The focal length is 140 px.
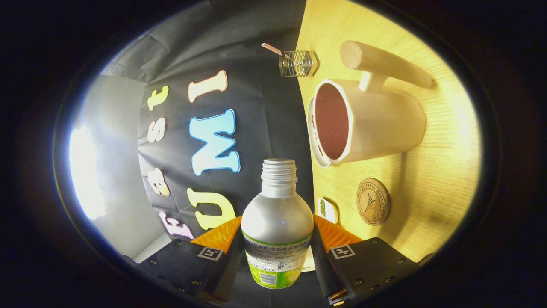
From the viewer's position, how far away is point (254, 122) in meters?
0.62

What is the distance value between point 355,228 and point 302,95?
0.59 meters

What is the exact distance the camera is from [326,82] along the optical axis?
0.09 meters

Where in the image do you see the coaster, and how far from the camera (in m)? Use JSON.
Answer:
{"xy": [373, 201], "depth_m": 0.174}

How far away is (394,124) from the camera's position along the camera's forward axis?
0.245 ft

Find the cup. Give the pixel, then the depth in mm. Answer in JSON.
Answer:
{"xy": [367, 128], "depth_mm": 77}

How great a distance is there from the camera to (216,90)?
2.006 ft

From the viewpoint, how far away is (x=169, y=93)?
0.63 metres

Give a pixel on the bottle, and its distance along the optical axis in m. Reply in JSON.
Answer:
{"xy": [277, 222], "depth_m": 0.092}

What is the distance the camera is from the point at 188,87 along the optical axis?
618 millimetres

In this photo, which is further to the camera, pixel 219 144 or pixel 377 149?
pixel 219 144

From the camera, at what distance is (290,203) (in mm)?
102

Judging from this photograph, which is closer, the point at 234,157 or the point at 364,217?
the point at 364,217

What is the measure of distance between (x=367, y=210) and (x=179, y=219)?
1.07m

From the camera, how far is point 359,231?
204 mm

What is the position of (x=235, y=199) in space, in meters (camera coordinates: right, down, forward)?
(-0.215, 0.234, 0.667)

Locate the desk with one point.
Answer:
(440, 179)

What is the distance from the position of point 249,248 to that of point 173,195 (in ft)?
2.99

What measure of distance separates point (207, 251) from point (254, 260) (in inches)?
2.30

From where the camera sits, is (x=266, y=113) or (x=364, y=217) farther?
(x=266, y=113)

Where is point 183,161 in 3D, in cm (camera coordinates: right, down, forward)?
(-52.5, 1.0, 66.4)
